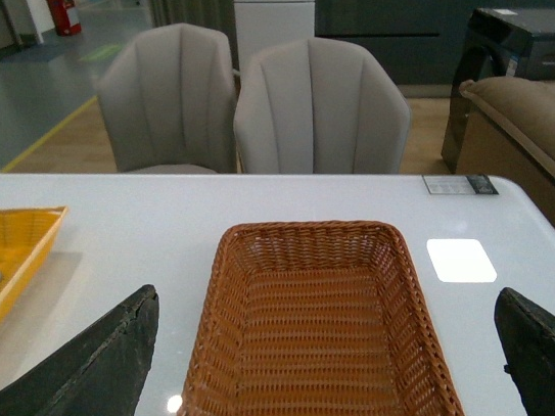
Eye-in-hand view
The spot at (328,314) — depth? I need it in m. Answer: 0.506
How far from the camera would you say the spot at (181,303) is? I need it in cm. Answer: 54.8
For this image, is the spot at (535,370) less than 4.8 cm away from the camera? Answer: No.
